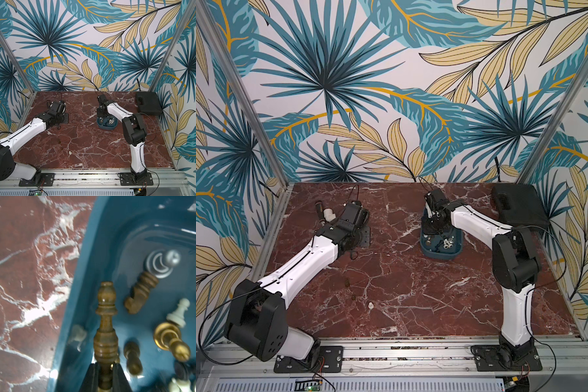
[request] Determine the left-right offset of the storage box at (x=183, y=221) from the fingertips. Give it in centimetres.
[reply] Right by 6.8 centimeters
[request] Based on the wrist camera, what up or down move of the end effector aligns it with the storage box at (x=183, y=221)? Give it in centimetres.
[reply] Up by 9.1 centimeters
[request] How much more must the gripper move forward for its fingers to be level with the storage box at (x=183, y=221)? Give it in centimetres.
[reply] 6.6 centimeters
